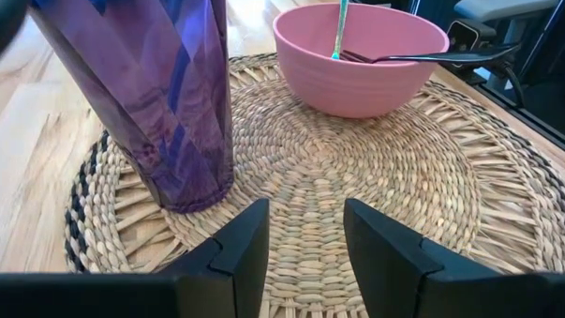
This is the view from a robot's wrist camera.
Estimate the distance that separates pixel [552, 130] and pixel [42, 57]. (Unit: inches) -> 23.3
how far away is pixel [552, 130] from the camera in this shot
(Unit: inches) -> 11.6
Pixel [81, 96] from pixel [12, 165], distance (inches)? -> 4.2
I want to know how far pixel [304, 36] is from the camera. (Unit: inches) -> 12.6
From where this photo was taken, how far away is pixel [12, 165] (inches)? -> 9.7
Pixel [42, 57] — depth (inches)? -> 15.3
